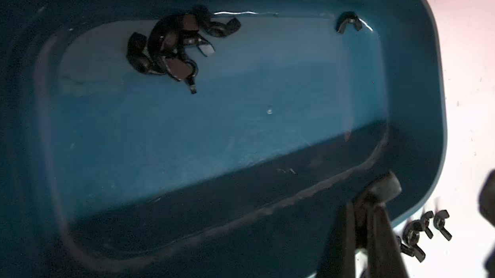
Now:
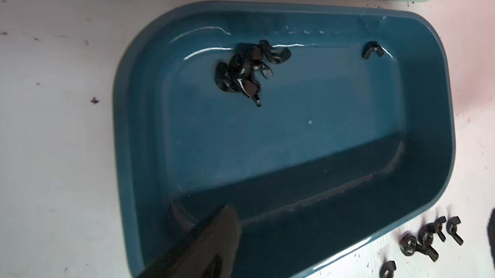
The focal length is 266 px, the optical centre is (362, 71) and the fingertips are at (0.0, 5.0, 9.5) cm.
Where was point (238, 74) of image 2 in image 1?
[160, 49]
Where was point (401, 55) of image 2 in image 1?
[383, 28]
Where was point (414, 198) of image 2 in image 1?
[401, 197]
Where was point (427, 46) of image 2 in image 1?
[415, 15]
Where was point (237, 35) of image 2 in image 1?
out of view
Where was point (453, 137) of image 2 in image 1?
[444, 123]
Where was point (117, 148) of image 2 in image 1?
out of view
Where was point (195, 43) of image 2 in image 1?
[90, 5]
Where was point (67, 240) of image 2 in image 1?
out of view
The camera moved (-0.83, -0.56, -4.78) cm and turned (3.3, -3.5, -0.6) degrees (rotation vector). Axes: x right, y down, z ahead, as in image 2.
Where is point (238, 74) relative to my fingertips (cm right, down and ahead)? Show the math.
In image 1: (160, 49)
Lens distortion: small
With the camera's turn undone = (160, 49) rotated by (-3.3, 3.5, 0.6) degrees = (185, 63)
Parallax in x = 185 - 238 = -53 px
Pixels from centre = 185 - 362 = -177 px
Depth = (focal length * move right - pixels from centre * move ahead) / parallax = (266 * (-0.83) - (-177) * (-4.78)) / (-53) = (-220.78 - 846.06) / (-53) = -1066.84 / (-53) = 20.1 cm
Right of the camera = (x - centre x) * depth / focal length = (238 - 362) * 20.1 / 266 = -9.4 cm
Down from the camera = (y - centre y) * depth / focal length = (74 - 71) * 20.1 / 266 = 0.2 cm
Offset = (right, down, depth) - fingertips = (-9.4, 0.2, 20.1) - (0.0, 5.0, 9.5) = (-9.4, -4.8, 10.6) cm
Between the fingers? no
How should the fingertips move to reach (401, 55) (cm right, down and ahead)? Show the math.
In image 1: (383, 28)
Lens distortion: small, but non-square pixels can throw off triangulation
Depth: about 29.7 cm
Right of the camera = (x - centre x) * depth / focal length = (401 - 362) * 29.7 / 266 = 4.4 cm
Down from the camera = (y - centre y) * depth / focal length = (55 - 71) * 29.7 / 266 = -1.8 cm
Offset = (right, down, depth) - fingertips = (4.4, -1.8, 29.7) - (0.0, 5.0, 9.5) = (4.4, -6.8, 20.2) cm
Between the fingers? no
